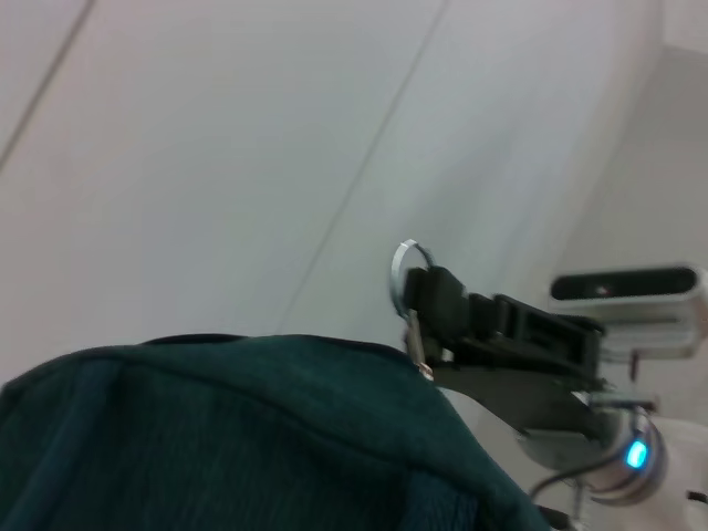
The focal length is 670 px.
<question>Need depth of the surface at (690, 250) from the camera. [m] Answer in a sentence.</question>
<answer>Its depth is about 1.74 m.</answer>
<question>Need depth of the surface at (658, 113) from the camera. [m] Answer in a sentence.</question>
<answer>Its depth is about 1.82 m.</answer>
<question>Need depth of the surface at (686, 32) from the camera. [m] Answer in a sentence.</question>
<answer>Its depth is about 1.65 m.</answer>
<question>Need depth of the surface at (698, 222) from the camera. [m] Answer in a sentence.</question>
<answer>Its depth is about 1.75 m.</answer>
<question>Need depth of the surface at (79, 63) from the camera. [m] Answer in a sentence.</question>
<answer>Its depth is about 0.43 m.</answer>
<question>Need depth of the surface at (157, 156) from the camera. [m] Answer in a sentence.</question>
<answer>Its depth is about 0.51 m.</answer>
